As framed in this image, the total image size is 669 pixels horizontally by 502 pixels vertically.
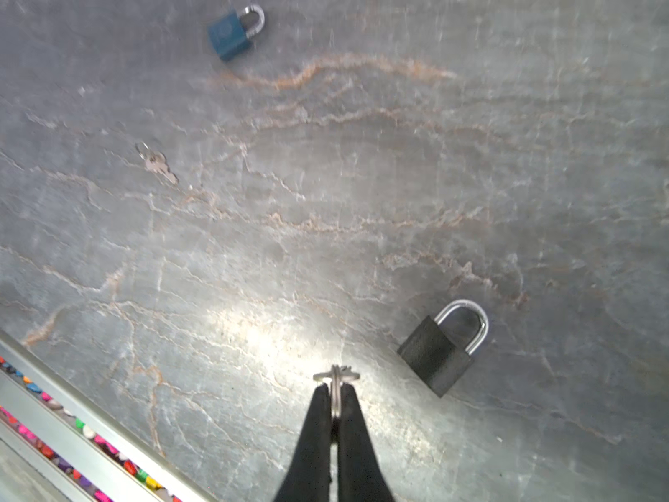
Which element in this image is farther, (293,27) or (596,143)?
(293,27)

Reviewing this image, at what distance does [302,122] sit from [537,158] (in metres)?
0.149

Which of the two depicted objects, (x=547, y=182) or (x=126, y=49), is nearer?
(x=547, y=182)

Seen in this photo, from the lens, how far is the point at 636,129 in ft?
0.522

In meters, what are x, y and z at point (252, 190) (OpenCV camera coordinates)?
(-0.058, -0.040, 0.197)

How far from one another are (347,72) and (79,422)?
0.313 meters

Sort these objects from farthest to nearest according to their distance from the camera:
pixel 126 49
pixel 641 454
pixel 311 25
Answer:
pixel 126 49 > pixel 311 25 > pixel 641 454

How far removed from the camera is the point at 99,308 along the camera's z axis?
214 millimetres

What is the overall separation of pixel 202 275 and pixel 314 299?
0.083 metres

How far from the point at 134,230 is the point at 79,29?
17.7cm

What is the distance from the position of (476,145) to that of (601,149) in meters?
0.067

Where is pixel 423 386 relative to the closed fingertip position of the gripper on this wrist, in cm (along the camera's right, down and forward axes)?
(5.5, 2.8, 7.6)

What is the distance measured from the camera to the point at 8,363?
8.92 inches

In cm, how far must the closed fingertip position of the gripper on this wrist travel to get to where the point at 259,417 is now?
11.6

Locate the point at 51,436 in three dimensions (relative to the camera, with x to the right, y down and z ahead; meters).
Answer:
(-0.217, 0.132, 0.218)

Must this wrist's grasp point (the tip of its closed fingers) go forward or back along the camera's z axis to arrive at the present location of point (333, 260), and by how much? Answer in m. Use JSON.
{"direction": "forward", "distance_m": 0.089}

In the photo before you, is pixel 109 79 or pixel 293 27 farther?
pixel 109 79

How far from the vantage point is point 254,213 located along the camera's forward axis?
196mm

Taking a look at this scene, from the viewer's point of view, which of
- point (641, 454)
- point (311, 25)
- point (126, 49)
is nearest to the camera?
point (641, 454)

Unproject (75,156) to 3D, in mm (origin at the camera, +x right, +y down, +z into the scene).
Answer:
(-211, -72, 226)

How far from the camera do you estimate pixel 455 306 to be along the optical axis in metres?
0.163

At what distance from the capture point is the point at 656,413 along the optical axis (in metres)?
0.151

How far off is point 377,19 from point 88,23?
0.246 m

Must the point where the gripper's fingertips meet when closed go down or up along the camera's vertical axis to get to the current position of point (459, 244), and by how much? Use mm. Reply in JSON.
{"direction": "up", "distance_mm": 51}

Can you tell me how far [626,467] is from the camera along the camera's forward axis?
153 mm

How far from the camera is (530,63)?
0.559 ft

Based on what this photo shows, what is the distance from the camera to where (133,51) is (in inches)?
8.74
